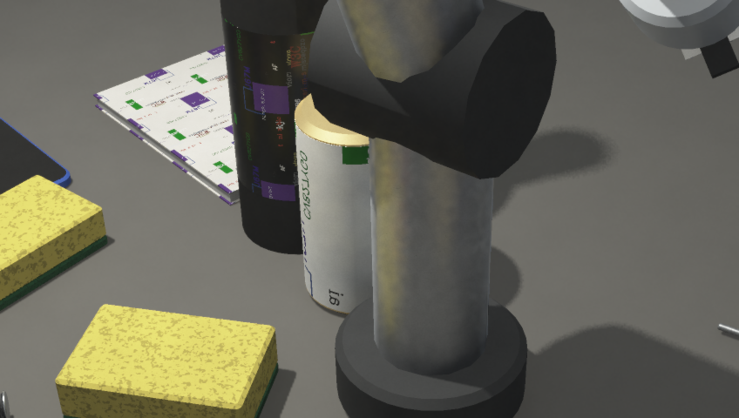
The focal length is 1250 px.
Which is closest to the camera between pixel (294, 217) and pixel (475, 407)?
pixel (475, 407)
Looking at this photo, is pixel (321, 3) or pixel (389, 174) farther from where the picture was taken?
pixel (321, 3)
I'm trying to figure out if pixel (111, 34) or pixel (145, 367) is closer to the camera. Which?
pixel (145, 367)
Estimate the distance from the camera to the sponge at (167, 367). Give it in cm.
63.7 cm
